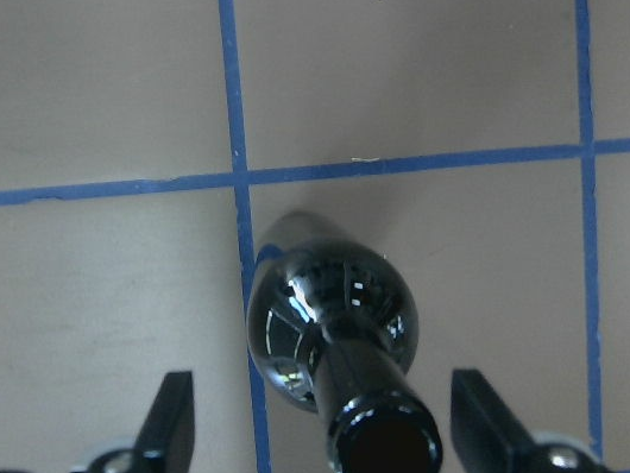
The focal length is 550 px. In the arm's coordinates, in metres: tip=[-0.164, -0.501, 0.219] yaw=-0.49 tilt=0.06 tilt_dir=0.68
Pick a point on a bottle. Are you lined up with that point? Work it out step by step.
Bottle: at (331, 307)
Where the gripper would land: (320, 393)
Offset right in the picture ≈ 0.010 m
Offset up in the picture ≈ 0.012 m
Picture right, in the arm's axes = (cos(yaw), sin(yaw)) = (cos(-0.49), sin(-0.49)) = (0.882, -0.471)
Picture up, in the arm's axes = (-sin(yaw), cos(yaw)) = (0.471, 0.882)
Move = offset right · picture right + offset up · picture up = 0.010 · (0.882, -0.471) + 0.012 · (0.471, 0.882) = (0.014, 0.006) m
Goal = tip + move = (-0.164, -0.501) + (0.014, 0.006) = (-0.150, -0.495) m
Length of the move = √(0.014² + 0.006²) = 0.015 m
Lined up (within 0.02 m)? 0.015 < 0.02, so yes
